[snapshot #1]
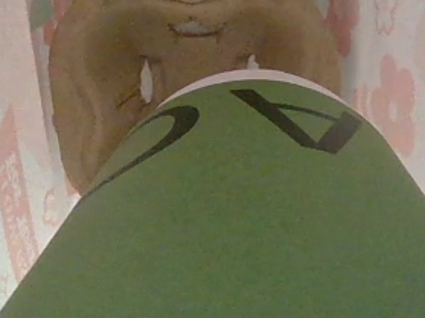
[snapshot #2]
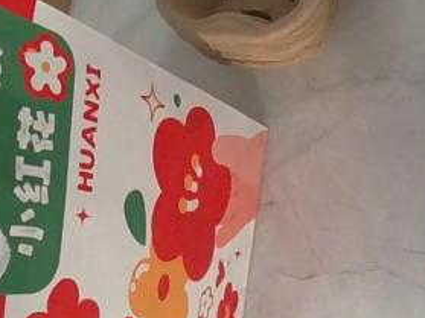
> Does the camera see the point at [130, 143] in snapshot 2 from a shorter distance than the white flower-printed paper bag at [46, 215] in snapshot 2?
no
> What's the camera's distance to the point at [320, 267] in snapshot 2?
377mm
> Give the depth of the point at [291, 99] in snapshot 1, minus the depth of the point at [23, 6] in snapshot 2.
-110mm
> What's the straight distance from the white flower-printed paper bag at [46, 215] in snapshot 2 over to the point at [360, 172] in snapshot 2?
223mm
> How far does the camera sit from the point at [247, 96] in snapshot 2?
423mm
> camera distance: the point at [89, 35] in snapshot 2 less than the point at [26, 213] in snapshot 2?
no
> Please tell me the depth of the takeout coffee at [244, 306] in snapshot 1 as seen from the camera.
55mm
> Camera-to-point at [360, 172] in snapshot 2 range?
378mm
